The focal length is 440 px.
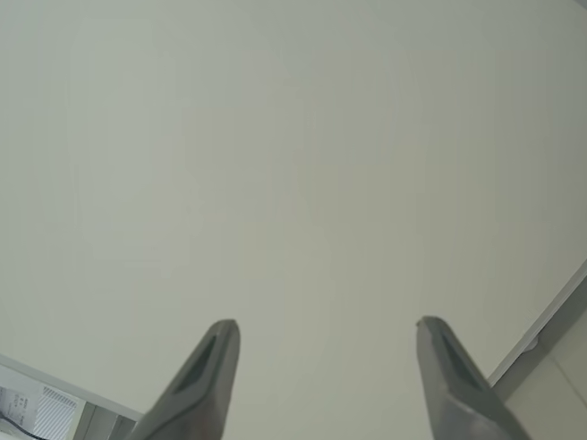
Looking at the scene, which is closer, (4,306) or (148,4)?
(148,4)

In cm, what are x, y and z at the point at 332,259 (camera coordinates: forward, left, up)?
(71.1, -6.2, -6.5)

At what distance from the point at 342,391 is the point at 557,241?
44.3 centimetres

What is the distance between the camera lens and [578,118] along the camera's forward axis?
61.8 cm

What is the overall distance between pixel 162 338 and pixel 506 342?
1.955 feet

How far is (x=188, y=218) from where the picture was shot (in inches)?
27.77

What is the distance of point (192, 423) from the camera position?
7.7cm

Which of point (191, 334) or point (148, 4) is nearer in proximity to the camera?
point (148, 4)

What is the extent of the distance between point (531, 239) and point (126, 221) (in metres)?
0.64

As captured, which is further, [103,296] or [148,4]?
[103,296]

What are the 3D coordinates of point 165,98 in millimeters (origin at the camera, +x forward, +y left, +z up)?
(657, 183, 171)

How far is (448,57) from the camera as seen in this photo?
24.14 inches

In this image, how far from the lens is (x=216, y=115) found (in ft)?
2.16

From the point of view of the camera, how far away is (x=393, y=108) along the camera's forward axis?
63.9 centimetres

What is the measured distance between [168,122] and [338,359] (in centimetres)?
47.6

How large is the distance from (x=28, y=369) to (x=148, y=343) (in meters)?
0.23

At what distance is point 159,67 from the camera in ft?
2.12

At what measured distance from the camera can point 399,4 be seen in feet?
1.98

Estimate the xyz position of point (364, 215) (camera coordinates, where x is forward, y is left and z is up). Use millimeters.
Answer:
(686, -109, 5)

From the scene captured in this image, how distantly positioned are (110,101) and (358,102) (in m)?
0.35

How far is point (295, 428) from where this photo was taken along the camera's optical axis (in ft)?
2.66
